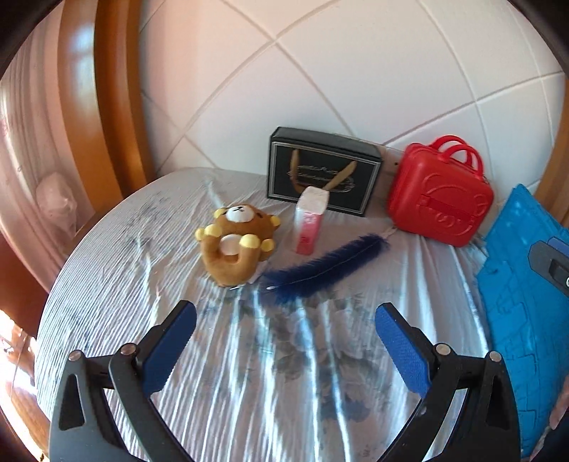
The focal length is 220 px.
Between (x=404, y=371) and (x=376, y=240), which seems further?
(x=376, y=240)

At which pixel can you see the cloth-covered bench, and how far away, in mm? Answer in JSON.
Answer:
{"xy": [107, 284], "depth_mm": 340}

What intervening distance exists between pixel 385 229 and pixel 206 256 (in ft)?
1.480

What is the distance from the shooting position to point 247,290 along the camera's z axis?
1.246ft

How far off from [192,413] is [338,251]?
39.5 cm

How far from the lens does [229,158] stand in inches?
24.62

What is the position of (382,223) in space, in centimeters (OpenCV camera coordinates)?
(27.3, -4.8, 55.9)

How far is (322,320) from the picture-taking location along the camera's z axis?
356mm

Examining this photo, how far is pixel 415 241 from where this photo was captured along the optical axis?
1.696 ft

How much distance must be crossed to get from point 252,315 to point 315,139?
39.4cm

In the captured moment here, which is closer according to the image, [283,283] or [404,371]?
[404,371]

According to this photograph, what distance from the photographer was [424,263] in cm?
46.3

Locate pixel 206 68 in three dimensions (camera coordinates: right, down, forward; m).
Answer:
(-0.209, -0.467, 0.431)

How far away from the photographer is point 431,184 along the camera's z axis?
0.409m

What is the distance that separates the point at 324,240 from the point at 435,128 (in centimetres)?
46.2

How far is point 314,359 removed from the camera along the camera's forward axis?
306mm

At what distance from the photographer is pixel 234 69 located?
1.425 feet

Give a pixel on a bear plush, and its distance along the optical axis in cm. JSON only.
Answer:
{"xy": [237, 242], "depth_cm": 34.3}

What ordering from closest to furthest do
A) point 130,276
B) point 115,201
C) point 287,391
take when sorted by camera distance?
point 287,391 → point 130,276 → point 115,201
